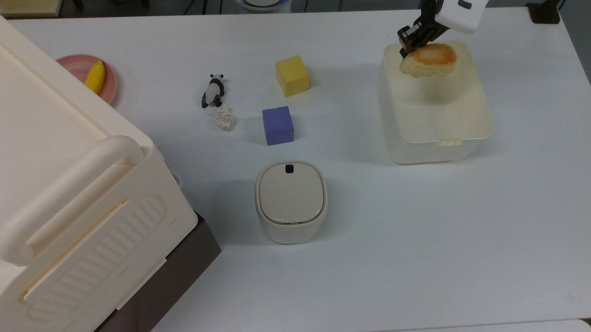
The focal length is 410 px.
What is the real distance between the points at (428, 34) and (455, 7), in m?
0.125
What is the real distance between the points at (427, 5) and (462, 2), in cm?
8.5
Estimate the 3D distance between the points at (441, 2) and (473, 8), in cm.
4.8
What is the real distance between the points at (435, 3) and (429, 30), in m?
0.064
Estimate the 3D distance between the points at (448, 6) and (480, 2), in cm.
5.2
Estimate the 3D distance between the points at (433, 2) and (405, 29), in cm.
6.8
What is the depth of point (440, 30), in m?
0.746
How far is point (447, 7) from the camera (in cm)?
61.3
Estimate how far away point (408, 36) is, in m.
0.728
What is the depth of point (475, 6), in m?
0.619
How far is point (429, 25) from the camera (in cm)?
72.5
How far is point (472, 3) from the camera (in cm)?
61.7
